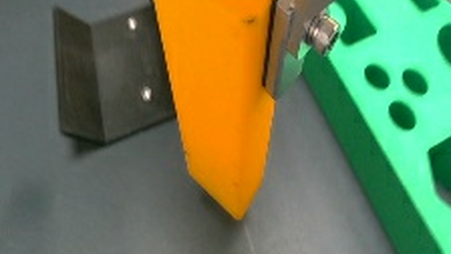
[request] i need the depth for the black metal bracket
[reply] around 32.2 centimeters
